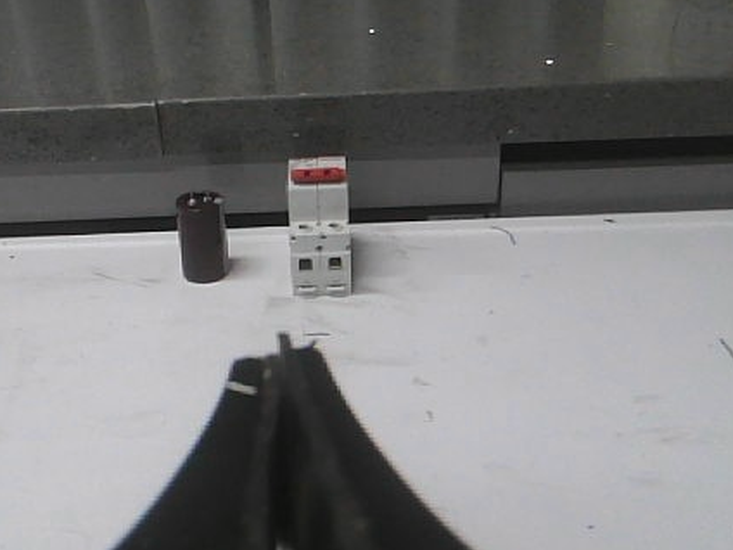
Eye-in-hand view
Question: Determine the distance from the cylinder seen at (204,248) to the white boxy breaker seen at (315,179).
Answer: Approx. 8.3 centimetres

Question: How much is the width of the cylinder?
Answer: Approx. 2.9 centimetres

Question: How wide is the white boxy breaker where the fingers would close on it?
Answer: Approx. 3.4 centimetres

